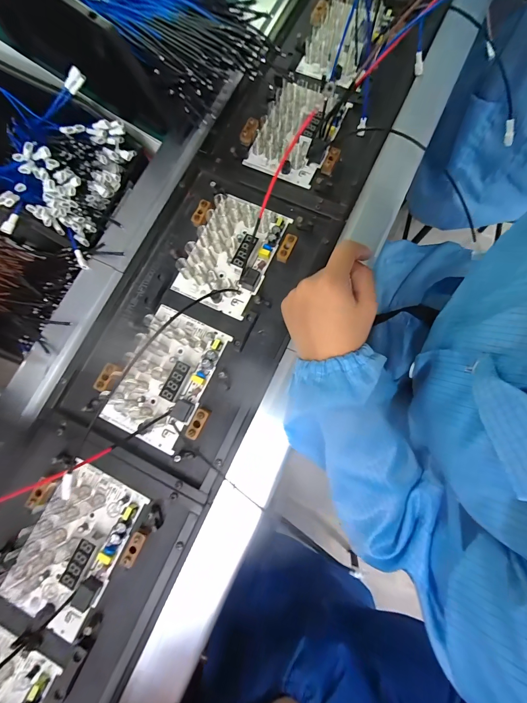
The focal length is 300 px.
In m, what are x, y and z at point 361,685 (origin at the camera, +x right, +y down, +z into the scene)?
(0.089, 0.306, 0.272)

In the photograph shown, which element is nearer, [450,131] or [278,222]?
[278,222]

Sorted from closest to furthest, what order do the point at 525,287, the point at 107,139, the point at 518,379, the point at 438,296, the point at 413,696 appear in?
the point at 518,379, the point at 525,287, the point at 413,696, the point at 107,139, the point at 438,296

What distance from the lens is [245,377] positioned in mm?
319

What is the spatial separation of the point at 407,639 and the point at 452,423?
11.18 inches

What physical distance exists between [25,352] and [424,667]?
0.544m

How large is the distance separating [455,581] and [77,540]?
0.324 m

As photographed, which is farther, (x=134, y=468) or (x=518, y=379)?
(x=134, y=468)

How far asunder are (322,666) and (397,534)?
145 millimetres

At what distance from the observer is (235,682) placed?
37.9 cm

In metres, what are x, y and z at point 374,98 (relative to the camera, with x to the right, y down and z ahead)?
(0.142, -0.323, 0.379)

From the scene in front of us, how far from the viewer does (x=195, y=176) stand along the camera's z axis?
1.181 feet

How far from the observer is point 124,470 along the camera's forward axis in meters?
0.298

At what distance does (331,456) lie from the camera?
27.7 cm

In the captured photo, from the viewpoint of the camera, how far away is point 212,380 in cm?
31.9

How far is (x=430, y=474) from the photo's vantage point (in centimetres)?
28.7

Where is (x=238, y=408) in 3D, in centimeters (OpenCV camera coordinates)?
(-2.6, 5.9, 31.1)

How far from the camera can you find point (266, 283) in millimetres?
339

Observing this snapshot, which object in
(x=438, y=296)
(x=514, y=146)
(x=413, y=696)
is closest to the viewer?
(x=413, y=696)

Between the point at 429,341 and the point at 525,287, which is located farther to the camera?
the point at 429,341

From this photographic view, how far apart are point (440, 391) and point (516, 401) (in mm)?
90

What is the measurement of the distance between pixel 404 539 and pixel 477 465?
11.6cm

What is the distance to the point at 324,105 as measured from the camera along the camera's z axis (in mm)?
384
